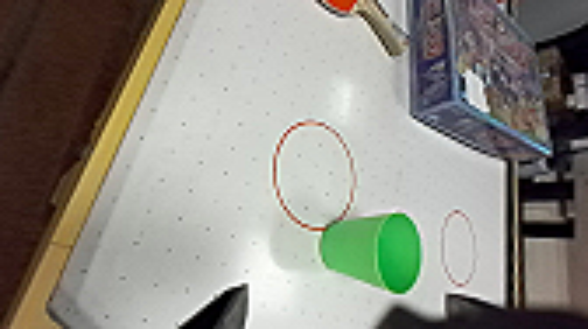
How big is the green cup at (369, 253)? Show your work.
Physical size ~ 10.0 cm
Edges: (323, 253), (418, 253)
Size in the image = 418 - 323 = 95 px
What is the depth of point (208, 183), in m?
0.284
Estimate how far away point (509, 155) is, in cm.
65.9
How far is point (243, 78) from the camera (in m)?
0.322
